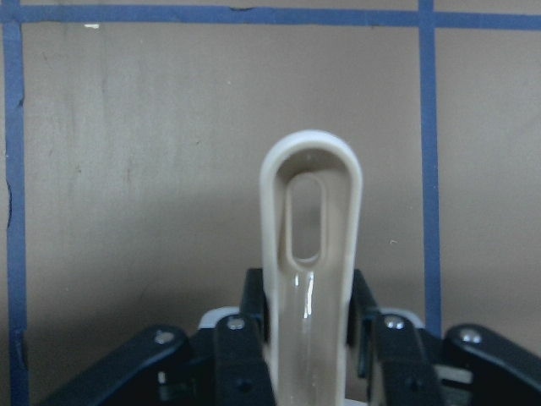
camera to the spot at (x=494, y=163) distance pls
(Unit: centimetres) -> The spot at (x=494, y=163) has a depth from the camera of 23.4 cm.
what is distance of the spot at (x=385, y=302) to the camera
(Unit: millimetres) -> From the viewpoint of this photo, the spot at (x=385, y=302) is 227 mm away.
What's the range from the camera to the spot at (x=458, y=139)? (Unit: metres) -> Seen from the camera, the spot at (x=458, y=139) lies at a depth of 0.234 m.
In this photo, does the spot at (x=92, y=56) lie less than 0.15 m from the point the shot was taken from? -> No
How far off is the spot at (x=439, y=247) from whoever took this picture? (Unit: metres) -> The spot at (x=439, y=247) is at a depth of 0.230 m.
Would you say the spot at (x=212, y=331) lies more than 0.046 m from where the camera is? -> Yes
